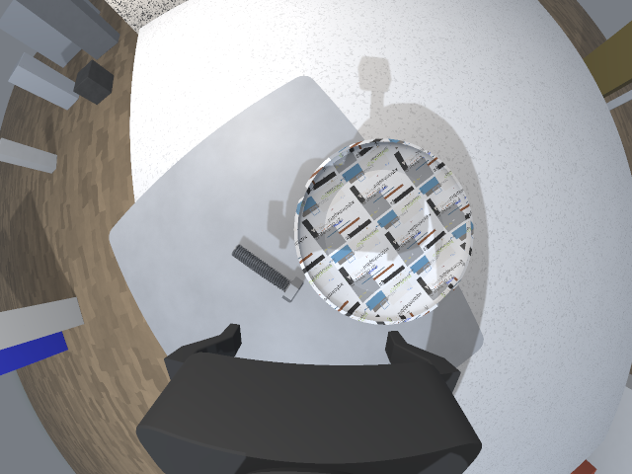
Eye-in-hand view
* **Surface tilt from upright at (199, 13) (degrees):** 90
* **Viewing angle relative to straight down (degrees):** 4
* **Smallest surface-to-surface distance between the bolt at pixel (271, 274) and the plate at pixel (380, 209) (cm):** 1.1
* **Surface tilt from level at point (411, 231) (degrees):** 0
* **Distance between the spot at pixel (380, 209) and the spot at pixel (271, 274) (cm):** 13.6
